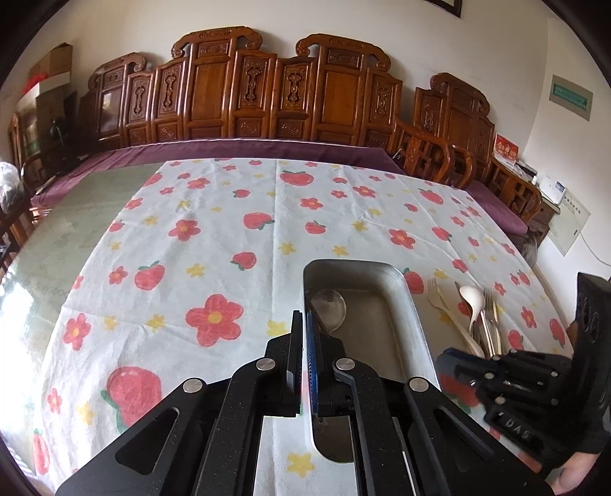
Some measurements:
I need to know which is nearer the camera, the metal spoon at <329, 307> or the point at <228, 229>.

metal spoon at <329, 307>

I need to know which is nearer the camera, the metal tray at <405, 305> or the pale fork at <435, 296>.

metal tray

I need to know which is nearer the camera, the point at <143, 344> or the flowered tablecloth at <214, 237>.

point at <143, 344>

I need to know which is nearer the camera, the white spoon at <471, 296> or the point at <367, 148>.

white spoon at <471, 296>

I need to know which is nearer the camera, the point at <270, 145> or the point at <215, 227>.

point at <215, 227>

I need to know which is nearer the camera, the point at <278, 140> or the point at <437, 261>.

point at <437, 261>

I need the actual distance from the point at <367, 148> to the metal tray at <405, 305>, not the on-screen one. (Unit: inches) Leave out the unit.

44.3

